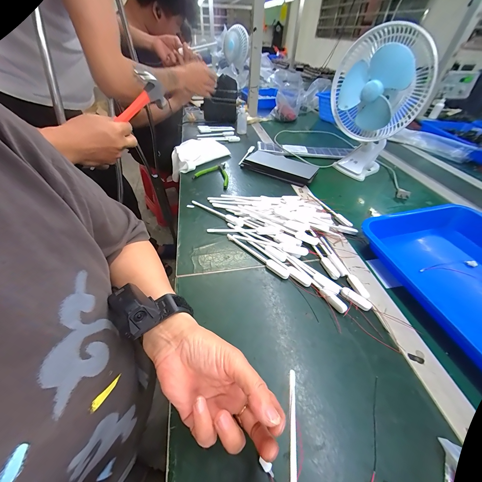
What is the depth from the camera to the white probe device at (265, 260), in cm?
39.1
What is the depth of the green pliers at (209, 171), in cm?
59.8
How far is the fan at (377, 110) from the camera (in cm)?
55.4
